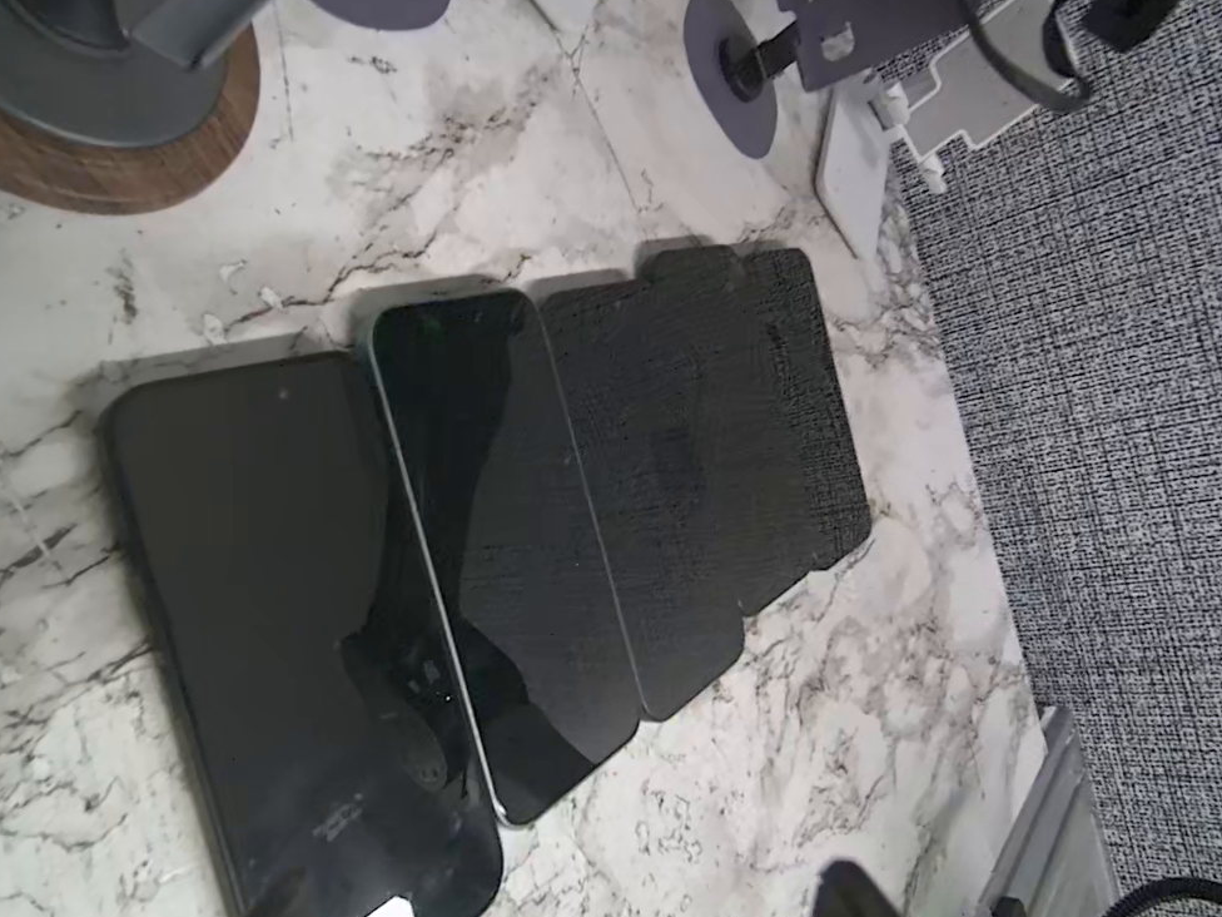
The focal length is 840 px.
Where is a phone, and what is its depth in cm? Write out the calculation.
Pixel: (266, 511)
Endpoints: (186, 732), (447, 653)
Size in the image = sqrt((447 - 186)**2 + (732 - 653)**2) = 273 px
True size ~ 7.0 cm
Distance from the camera = focal length * true size / size in the image = 840 * 7.0 / 273 = 21.5 cm
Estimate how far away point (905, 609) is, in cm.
47.0
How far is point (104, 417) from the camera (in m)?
0.183
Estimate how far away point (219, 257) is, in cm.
21.7
